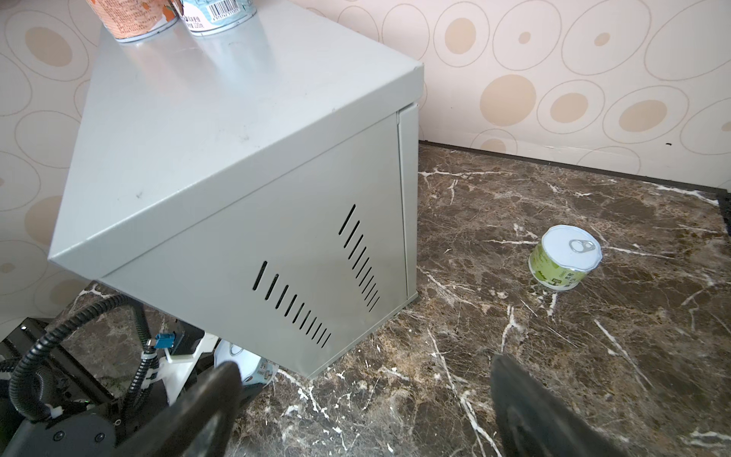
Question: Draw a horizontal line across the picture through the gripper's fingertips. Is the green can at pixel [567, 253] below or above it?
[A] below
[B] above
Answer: [B] above

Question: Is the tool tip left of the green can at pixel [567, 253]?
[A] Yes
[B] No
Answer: [A] Yes

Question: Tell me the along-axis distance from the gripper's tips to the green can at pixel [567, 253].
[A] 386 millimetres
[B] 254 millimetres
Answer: [B] 254 millimetres

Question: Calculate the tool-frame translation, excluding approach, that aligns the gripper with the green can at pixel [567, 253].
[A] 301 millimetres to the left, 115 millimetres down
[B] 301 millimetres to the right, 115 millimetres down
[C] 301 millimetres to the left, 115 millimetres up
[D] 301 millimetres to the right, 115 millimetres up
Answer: [B] 301 millimetres to the right, 115 millimetres down

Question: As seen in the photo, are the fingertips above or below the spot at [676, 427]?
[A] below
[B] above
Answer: [B] above

